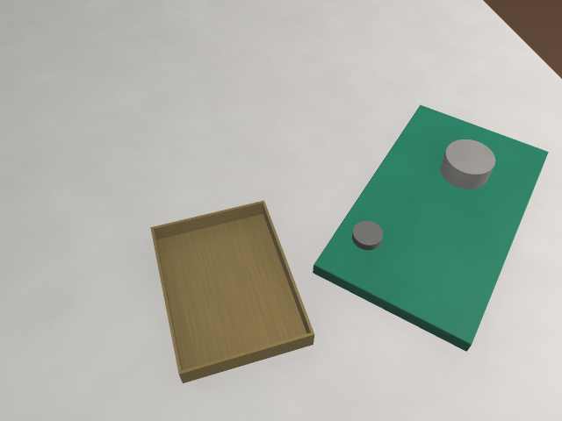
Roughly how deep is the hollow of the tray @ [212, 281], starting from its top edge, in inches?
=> 0.5
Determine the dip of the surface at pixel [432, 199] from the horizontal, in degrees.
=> 0
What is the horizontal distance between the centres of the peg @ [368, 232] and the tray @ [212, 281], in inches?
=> 4.2
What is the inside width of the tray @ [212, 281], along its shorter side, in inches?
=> 3.3
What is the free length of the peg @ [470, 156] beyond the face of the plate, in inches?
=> 0.7
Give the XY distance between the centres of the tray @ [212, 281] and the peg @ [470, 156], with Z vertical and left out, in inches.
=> 8.3
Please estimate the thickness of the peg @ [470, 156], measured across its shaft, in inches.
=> 1.5
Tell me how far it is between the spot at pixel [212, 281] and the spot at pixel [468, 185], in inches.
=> 8.3
